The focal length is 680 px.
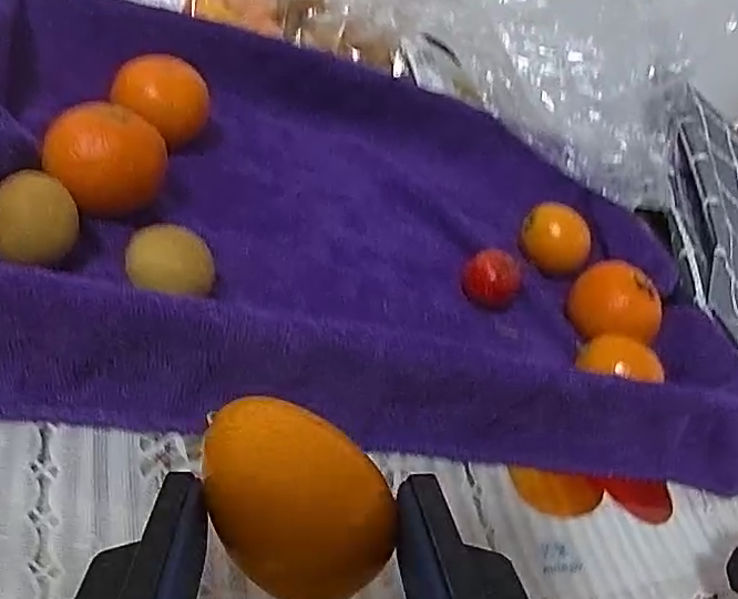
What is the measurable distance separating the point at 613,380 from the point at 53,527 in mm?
169

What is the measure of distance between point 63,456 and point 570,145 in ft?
1.07

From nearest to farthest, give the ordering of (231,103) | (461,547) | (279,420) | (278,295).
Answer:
(461,547)
(279,420)
(278,295)
(231,103)

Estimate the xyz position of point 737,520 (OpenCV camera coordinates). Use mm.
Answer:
(161, 93, 252)

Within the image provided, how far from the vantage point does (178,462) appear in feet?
0.53

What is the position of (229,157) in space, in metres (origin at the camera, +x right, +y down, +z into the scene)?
(-0.057, -0.059, 0.275)

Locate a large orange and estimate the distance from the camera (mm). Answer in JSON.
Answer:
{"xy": [300, 509], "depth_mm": 109}

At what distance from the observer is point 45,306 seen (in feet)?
0.44

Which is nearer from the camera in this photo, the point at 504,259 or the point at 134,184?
the point at 134,184

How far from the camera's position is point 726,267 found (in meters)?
0.39

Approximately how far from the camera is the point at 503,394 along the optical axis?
0.629ft

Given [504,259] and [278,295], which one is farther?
[504,259]

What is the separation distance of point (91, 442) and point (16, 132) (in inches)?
4.06

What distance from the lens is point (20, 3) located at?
24.6 cm

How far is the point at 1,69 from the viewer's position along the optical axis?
214 millimetres

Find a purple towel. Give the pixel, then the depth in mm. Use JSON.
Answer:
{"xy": [334, 260], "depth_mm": 250}

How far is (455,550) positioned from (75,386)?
9.9cm

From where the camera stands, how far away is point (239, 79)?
0.31 meters

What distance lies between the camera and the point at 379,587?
160mm

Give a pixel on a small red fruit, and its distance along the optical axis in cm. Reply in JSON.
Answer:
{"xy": [489, 277], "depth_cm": 26.5}
